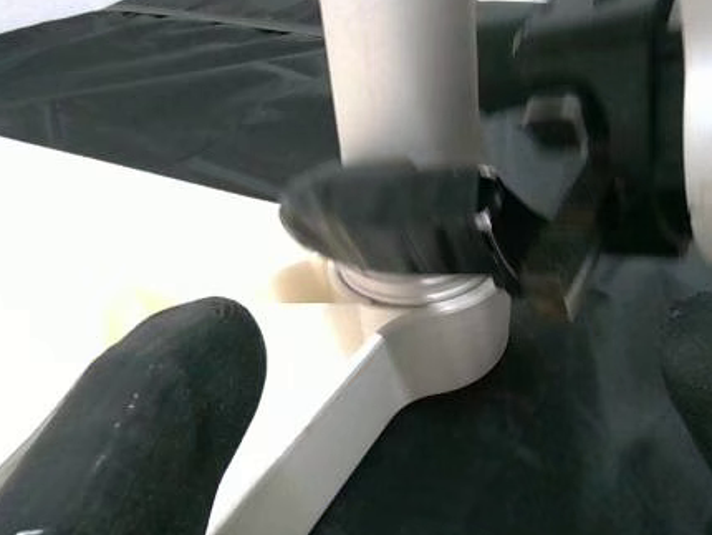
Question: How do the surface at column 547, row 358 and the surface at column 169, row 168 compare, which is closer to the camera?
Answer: The surface at column 547, row 358

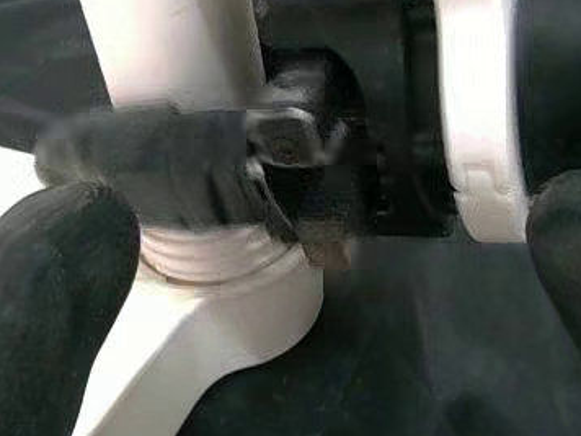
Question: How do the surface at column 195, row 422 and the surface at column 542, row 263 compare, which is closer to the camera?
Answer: The surface at column 542, row 263

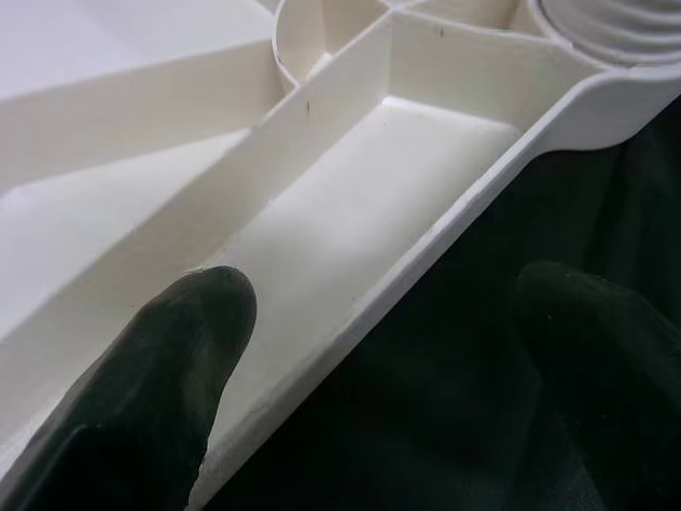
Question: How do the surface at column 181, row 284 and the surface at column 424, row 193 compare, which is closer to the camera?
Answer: The surface at column 181, row 284

